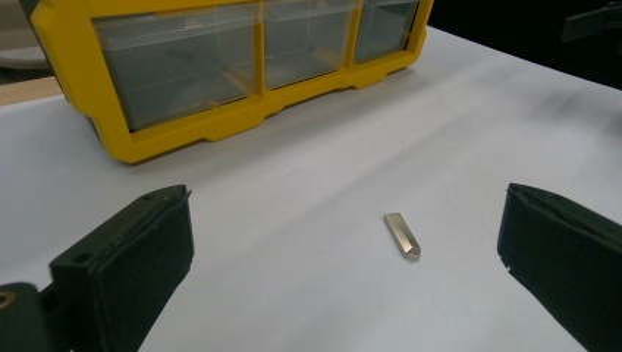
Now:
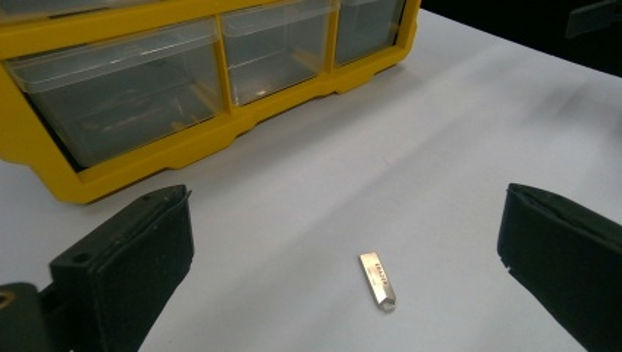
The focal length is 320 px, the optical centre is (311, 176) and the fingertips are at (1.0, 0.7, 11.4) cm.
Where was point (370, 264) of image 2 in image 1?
[395, 222]
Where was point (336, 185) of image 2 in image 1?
[359, 160]
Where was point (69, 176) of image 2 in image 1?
[125, 134]
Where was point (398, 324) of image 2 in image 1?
[423, 271]
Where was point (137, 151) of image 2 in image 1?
[179, 121]
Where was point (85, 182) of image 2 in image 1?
[136, 142]
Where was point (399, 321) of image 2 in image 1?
[424, 270]
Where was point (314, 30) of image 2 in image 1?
[335, 31]
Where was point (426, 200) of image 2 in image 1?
[441, 175]
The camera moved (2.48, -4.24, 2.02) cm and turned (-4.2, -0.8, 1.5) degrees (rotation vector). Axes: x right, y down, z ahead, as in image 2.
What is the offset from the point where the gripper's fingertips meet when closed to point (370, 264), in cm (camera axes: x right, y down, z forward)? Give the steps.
In image 1: (395, 222)
Lens distortion: small
Corrected for the turn = (395, 222) rotated by (4.2, 0.8, -1.5) degrees = (400, 196)
Disparity in y = 196 - 264 = -68 px
Pixels from centre = 196 - 176 = 20 px
Depth = (focal length * move down - pixels from centre * move ahead) / disparity = (320 * (-4.24) - 20 * 2.02) / (-68) = (-1356.8 - 40.4) / (-68) = -1397.2 / (-68) = 20.5 cm
Right of the camera = (x - centre x) * depth / focal length = (370 - 311) * 20.5 / 320 = 3.8 cm
Down from the camera = (y - centre y) * depth / focal length = (264 - 176) * 20.5 / 320 = 5.6 cm
From the fingertips = (right, down, depth) - fingertips = (3.8, 5.6, 20.5) - (1.0, 0.7, 11.4) = (2.8, 4.9, 9.1) cm
Between the fingers? no
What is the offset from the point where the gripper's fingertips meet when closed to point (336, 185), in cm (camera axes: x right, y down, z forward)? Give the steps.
In image 1: (359, 160)
Lens distortion: small
Corrected for the turn = (359, 160) rotated by (4.2, 0.8, -1.5) degrees = (363, 135)
Disparity in y = 135 - 185 = -50 px
Pixels from centre = 135 - 176 = -41 px
Depth = (focal length * move down - pixels from centre * move ahead) / disparity = (320 * (-4.24) - (-41) * 2.02) / (-50) = (-1356.8 - (-82.82)) / (-50) = -1273.98 / (-50) = 25.5 cm
Right of the camera = (x - centre x) * depth / focal length = (336 - 311) * 25.5 / 320 = 2.0 cm
Down from the camera = (y - centre y) * depth / focal length = (185 - 176) * 25.5 / 320 = 0.7 cm
From the fingertips = (right, down, depth) - fingertips = (2.0, 0.7, 25.5) - (1.0, 0.7, 11.4) = (1.0, 0.0, 14.1) cm
Between the fingers? no
